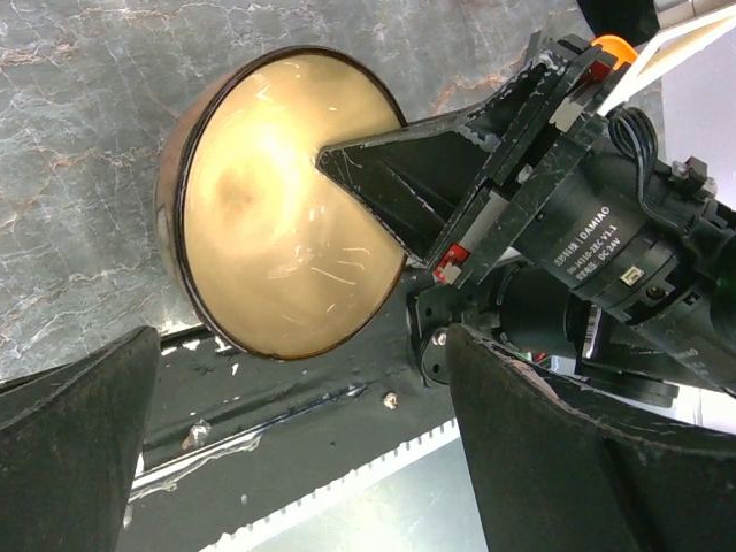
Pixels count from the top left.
how far in front of the tool tip is the brown cream-lined ceramic bowl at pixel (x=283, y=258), along the approach
Round it. Reply in plain English. Answer: It's 10 centimeters.
